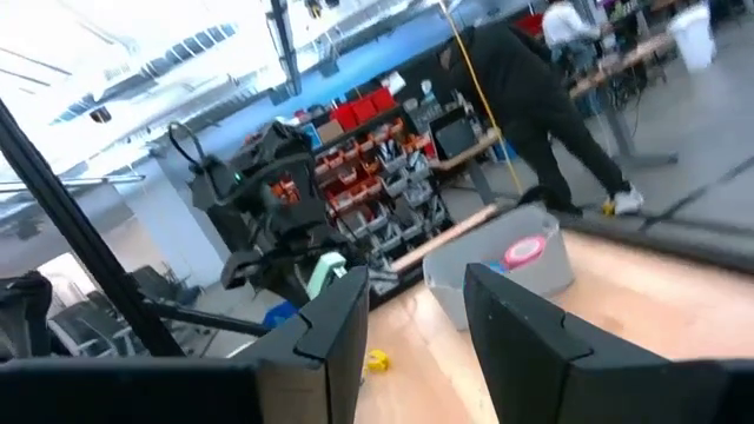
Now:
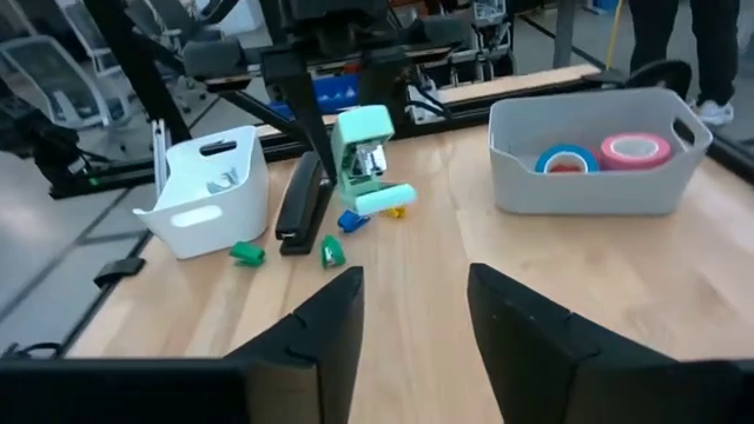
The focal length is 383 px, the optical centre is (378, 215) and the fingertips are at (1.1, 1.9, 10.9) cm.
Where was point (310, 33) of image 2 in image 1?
[284, 244]
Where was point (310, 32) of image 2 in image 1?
[285, 243]
